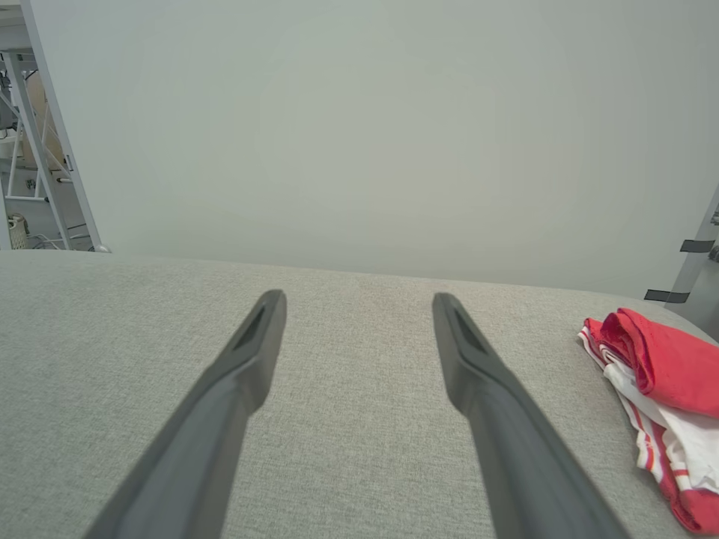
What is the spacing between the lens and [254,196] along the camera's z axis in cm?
72.1

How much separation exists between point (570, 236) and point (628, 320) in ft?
1.167

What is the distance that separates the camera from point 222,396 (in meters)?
0.072

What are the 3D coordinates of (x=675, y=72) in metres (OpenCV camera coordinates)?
(0.430, -0.268, 0.495)

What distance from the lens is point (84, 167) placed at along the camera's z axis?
2.556 feet

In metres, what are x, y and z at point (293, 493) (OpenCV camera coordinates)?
(-0.040, 0.137, 0.222)

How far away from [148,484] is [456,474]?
0.228 metres

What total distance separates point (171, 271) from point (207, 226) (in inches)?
12.56

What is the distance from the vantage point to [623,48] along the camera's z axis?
496 millimetres

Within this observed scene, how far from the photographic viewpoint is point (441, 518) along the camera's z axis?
214mm

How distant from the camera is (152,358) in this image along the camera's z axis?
31.8cm

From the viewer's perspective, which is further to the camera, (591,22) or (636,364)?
(591,22)

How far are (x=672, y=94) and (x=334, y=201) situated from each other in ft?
1.732

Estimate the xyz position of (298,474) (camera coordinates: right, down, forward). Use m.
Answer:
(-0.039, 0.131, 0.232)

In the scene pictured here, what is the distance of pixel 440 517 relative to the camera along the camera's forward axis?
21.4 centimetres

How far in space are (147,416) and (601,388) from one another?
1.197 feet

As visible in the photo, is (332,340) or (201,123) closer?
(332,340)

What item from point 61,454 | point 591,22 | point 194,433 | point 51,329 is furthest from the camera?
point 591,22

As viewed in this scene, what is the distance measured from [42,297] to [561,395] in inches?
21.63

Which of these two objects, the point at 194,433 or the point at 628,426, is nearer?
the point at 194,433

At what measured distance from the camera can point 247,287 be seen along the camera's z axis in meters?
0.447

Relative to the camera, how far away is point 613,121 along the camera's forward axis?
0.537m

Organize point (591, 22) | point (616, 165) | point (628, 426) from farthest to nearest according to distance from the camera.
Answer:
point (616, 165) > point (591, 22) > point (628, 426)
